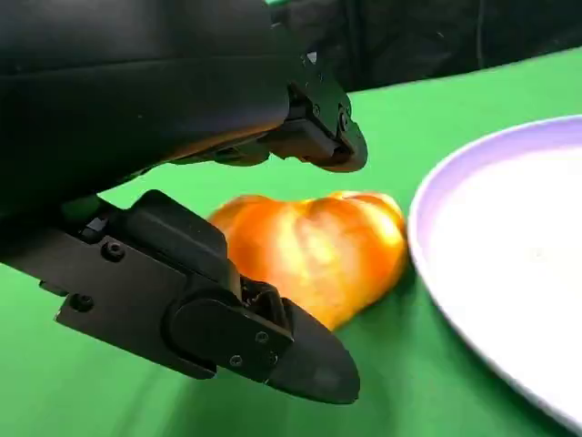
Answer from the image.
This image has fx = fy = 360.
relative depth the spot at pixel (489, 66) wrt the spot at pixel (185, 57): 58.9 centimeters.
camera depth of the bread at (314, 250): 13.1 centimeters.
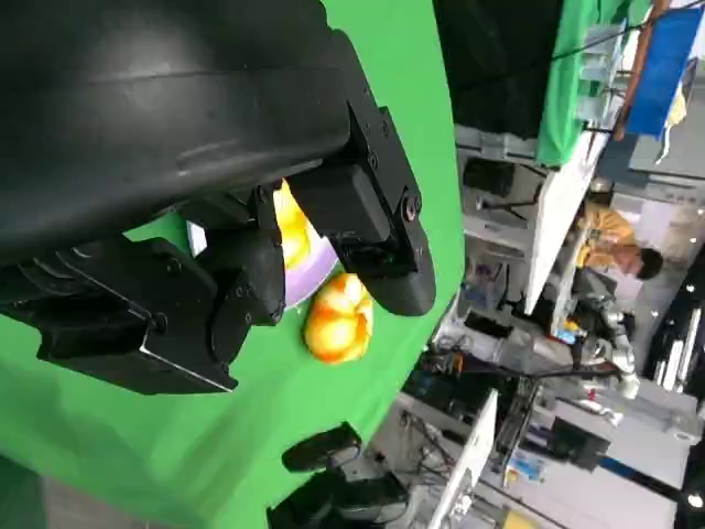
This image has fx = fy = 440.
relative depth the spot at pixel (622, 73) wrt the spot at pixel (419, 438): -173.7 centimeters.
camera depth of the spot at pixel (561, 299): 205.5 centimeters.
